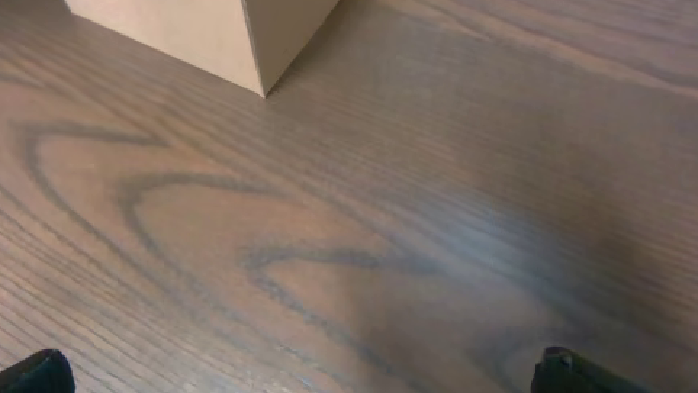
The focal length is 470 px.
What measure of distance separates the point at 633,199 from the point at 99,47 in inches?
15.19

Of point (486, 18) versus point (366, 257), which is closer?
point (366, 257)

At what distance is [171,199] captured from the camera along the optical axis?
29.2 cm

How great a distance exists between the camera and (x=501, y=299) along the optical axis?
0.27m

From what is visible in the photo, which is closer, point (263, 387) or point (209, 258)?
point (263, 387)

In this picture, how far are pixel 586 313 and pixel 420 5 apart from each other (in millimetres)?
249

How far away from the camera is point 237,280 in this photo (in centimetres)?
26.9

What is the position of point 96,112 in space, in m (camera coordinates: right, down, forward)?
(-0.181, -0.061, 0.322)

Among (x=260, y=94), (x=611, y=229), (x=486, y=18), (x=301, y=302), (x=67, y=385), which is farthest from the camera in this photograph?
(x=486, y=18)

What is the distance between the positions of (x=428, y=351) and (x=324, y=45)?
0.748 ft

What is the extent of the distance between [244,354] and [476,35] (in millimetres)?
276

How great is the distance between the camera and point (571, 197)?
0.983 feet

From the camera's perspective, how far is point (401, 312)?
26.4cm

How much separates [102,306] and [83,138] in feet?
0.41

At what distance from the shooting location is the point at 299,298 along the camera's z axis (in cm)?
26.6

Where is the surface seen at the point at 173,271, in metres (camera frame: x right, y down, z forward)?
(-0.105, 0.045, 0.270)

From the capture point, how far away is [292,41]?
0.33 meters

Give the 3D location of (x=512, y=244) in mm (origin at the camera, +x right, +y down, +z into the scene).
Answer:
(94, 28, 284)

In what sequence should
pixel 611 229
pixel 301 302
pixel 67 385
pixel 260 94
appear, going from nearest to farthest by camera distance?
pixel 67 385, pixel 301 302, pixel 611 229, pixel 260 94

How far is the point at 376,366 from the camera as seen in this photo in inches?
9.84

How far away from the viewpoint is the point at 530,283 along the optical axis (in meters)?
0.27

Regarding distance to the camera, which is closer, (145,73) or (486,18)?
(145,73)

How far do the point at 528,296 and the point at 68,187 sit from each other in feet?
0.96
